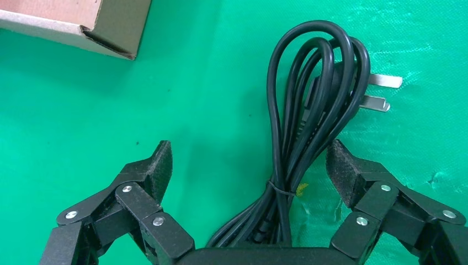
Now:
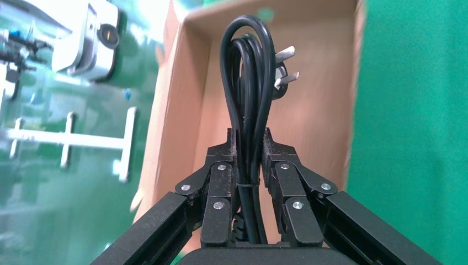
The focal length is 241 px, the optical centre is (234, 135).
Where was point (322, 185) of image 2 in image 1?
on the gripper
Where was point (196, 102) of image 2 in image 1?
out of view
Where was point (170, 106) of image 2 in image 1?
out of view
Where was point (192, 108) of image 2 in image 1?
out of view
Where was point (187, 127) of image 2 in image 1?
out of view
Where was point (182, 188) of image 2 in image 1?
on the gripper
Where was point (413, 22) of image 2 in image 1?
out of view
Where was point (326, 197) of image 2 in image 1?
on the gripper
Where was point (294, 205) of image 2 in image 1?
on the gripper
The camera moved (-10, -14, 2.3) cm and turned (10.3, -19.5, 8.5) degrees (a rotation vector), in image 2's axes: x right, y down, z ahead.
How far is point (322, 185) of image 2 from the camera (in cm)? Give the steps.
Match in image 1: it moves with the camera, so can't triangulate
Depth ≈ 10.9 cm
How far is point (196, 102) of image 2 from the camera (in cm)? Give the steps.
Match in image 1: out of view, so can't triangulate
Depth ≈ 30.1 cm
